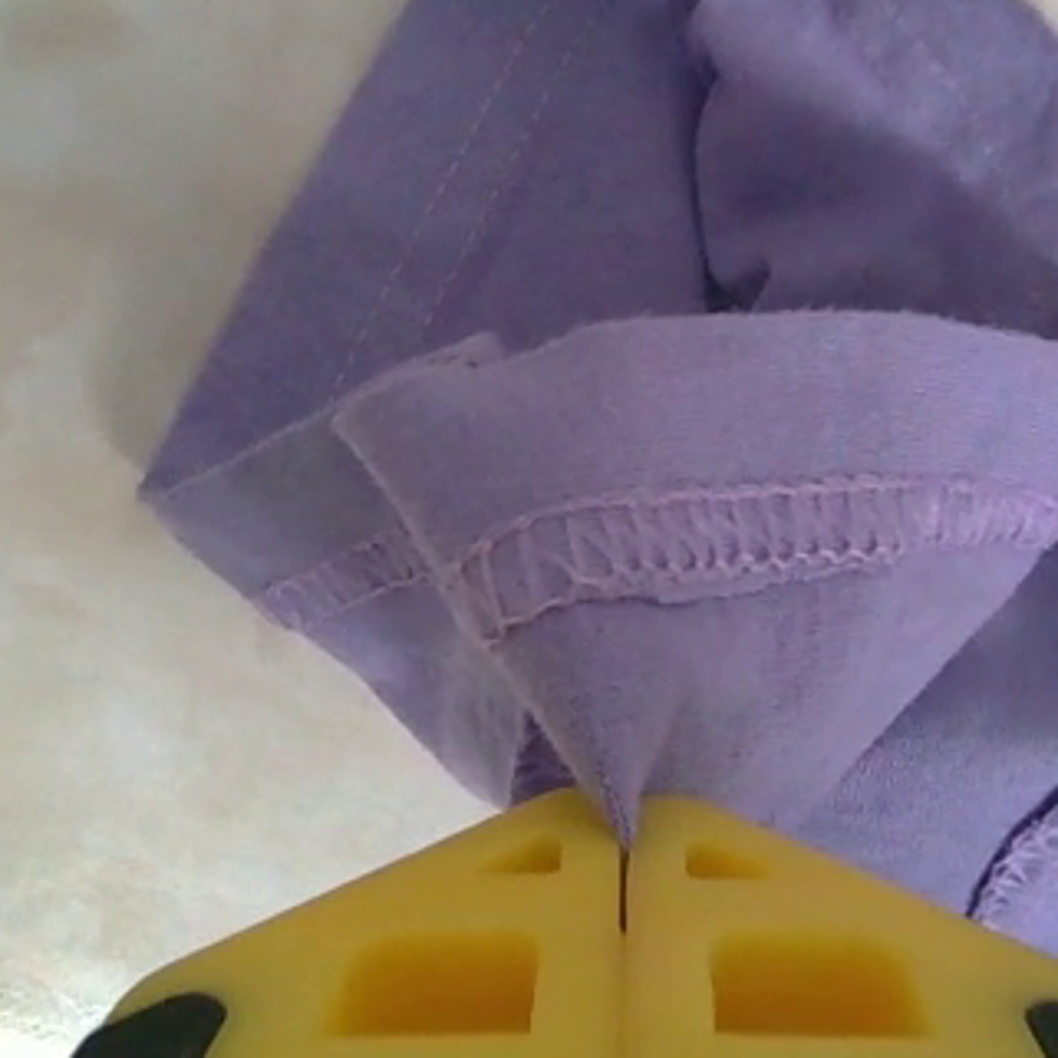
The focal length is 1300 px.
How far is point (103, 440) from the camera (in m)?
0.15
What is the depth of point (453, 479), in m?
0.10
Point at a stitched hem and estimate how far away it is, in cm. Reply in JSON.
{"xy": [756, 535], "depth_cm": 10.6}
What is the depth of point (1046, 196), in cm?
15.9
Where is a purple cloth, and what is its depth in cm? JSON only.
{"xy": [720, 393], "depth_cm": 10.7}
